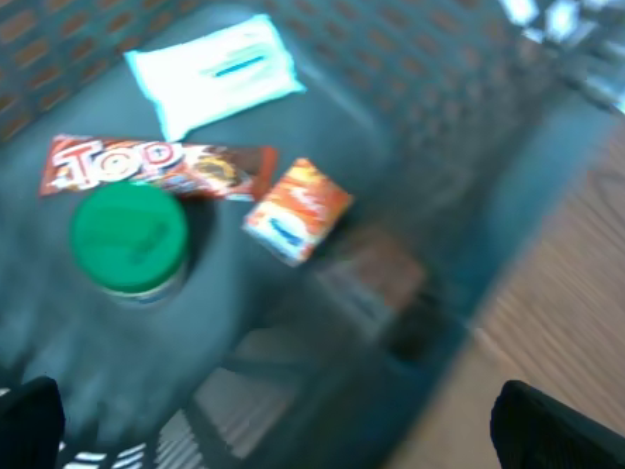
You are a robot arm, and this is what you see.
up/down in my cam frame to face the white wipes packet at 216,72
A: up
B: down
A
The green round lid, left or right of the fingertips, and how much?
A: 8 cm right
B: 8 cm left
B
Is the small orange packet at 300,209 right of the gripper or left of it?
A: right
B: left
A
Tell me the sideways distance I'd have to cover to line up with the white wipes packet at 216,72.
A: 5 cm right
B: 5 cm left
B
The small orange packet at 300,209: still ahead of the fingertips after they advance 10 cm in the direction they face?
A: Yes
B: No
A
